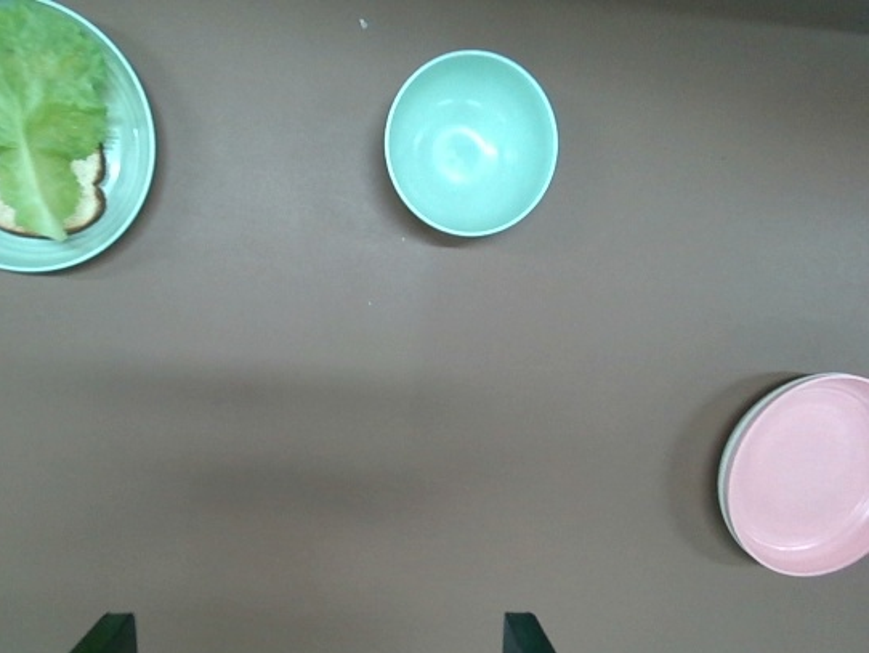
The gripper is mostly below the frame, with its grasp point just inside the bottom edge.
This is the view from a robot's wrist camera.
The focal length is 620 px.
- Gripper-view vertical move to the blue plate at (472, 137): Up
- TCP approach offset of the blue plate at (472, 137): 0.363 m
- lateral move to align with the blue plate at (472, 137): 0.100 m right
